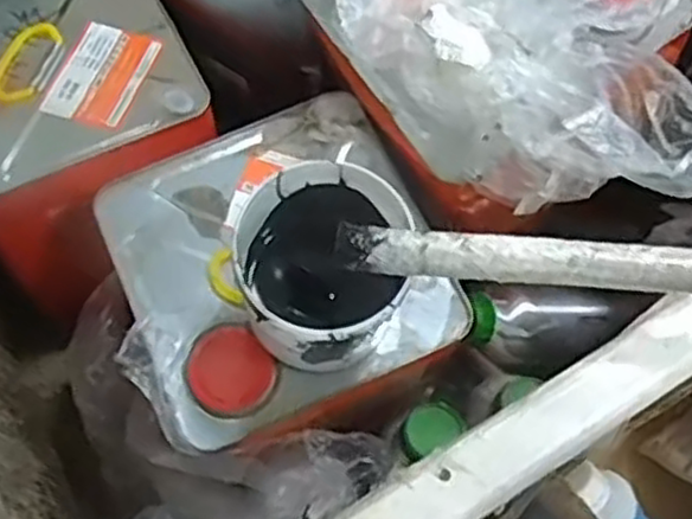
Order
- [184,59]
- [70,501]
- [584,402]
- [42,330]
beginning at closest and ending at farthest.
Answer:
1. [584,402]
2. [184,59]
3. [70,501]
4. [42,330]

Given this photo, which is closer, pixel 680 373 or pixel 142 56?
pixel 680 373

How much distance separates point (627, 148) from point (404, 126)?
0.181 metres

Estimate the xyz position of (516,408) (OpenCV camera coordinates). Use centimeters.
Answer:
(10.7, 9.4, 53.0)

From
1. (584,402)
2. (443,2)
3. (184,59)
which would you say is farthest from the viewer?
(184,59)

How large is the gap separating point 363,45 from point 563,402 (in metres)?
0.279

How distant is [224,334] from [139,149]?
20.2 centimetres

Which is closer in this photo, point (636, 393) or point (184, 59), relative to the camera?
point (636, 393)

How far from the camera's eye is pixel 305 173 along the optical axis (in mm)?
555

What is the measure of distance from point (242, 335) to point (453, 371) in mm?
382

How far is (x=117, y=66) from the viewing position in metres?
0.765

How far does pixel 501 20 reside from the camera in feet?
1.896

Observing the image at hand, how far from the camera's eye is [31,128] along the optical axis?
2.384 feet

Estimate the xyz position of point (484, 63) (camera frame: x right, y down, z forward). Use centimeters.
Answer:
(9.2, -13.1, 56.1)

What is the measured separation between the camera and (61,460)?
893mm

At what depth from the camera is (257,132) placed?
698 mm

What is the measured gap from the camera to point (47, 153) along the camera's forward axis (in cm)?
71.3

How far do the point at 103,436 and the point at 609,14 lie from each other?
1.860 feet

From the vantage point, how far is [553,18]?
56.9 cm

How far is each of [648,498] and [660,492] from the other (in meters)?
0.016

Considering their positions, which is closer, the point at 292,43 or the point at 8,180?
the point at 8,180

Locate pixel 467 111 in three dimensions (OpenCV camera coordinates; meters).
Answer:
(0.085, -0.103, 0.588)

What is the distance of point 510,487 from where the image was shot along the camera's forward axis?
1.665 feet
